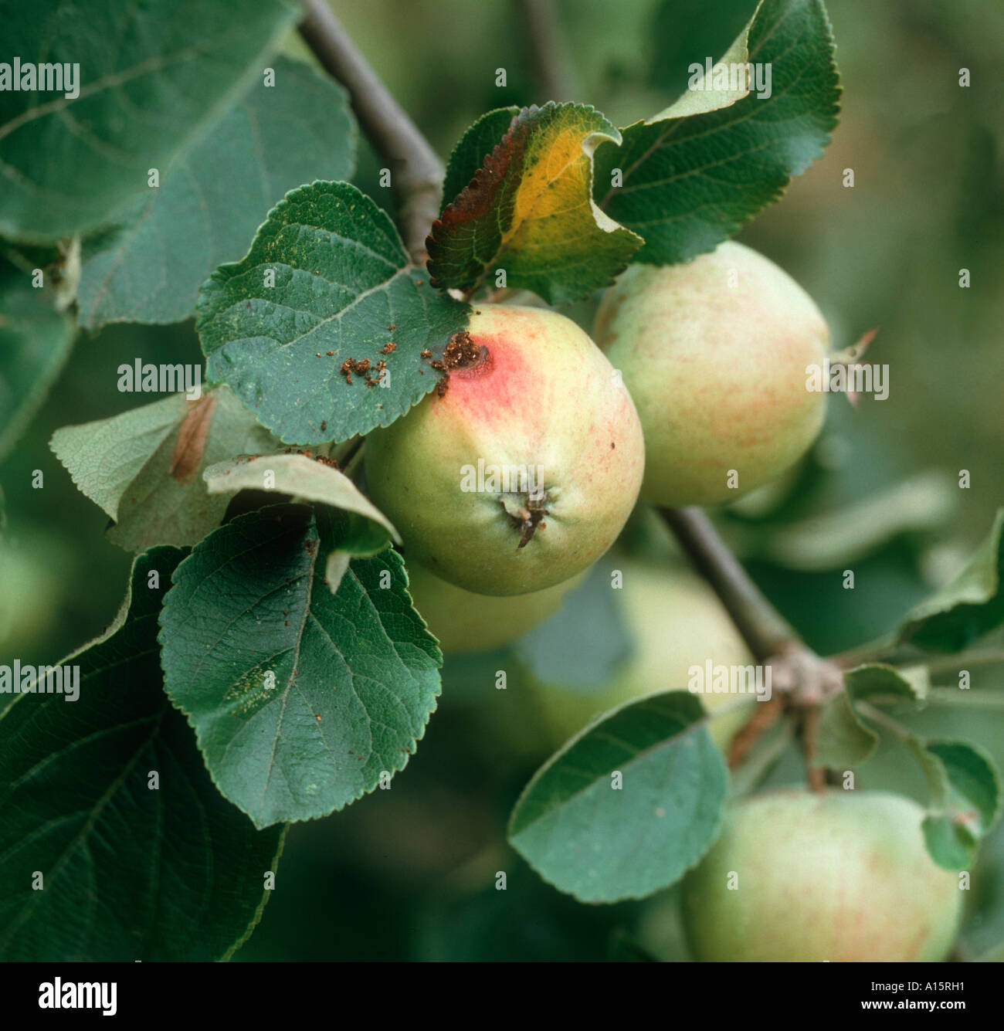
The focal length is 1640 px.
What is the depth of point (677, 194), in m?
0.36
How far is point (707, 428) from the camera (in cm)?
36.5
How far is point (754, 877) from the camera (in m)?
0.42
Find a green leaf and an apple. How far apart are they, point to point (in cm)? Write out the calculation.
Green leaf: pixel (296, 666), depth ≈ 32.3 cm
Apple: pixel (511, 457), depth ≈ 30.9 cm
Gap in the image plane ≈ 5.9 cm
Depth gap = 32.3 - 30.9 = 1.4 cm
Total distance = √(gap in the image plane² + depth gap²) = √(5.9² + 1.4²) = 6.1 cm
